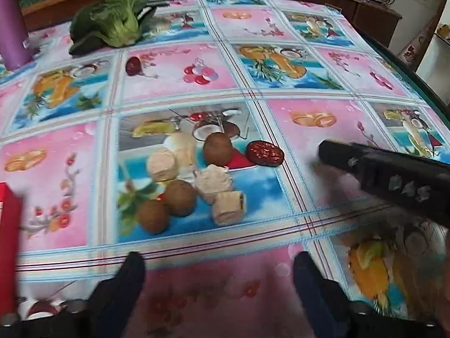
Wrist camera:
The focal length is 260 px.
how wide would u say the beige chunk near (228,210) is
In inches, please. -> 0.8in
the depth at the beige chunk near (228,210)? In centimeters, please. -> 15.2cm
